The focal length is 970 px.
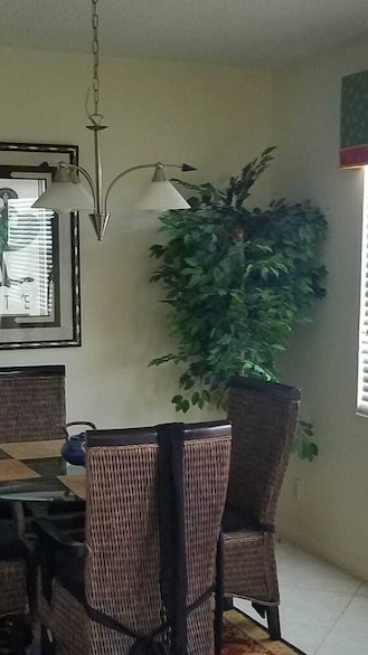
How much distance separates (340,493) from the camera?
15.1 feet

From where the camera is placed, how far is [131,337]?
4.89m

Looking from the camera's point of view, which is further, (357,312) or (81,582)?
(357,312)

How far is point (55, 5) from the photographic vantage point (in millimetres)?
3853

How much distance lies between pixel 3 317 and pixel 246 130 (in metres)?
1.58

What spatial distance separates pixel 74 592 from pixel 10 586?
18.5 inches

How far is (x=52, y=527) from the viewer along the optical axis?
3.25 m

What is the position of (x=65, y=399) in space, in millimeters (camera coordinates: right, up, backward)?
(-553, -337, -4508)

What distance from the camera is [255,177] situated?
15.4 feet

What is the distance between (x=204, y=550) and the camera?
9.24 feet

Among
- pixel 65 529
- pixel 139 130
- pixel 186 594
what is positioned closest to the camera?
pixel 186 594

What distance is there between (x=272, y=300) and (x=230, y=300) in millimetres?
187

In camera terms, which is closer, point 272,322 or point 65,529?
point 65,529

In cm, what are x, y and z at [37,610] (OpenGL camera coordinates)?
(-51, -97, -324)

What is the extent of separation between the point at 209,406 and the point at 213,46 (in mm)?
1750

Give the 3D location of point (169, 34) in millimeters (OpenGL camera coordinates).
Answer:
(-60, 1238, -4307)

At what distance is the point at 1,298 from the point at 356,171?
5.70 feet

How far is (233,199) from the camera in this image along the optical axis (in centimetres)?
494

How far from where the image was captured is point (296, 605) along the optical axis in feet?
13.3

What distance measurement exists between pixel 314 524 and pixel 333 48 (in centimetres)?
227

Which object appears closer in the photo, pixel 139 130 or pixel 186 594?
pixel 186 594

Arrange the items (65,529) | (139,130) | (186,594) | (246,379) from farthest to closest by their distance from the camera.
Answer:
(139,130), (246,379), (65,529), (186,594)

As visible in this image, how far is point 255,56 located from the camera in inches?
187
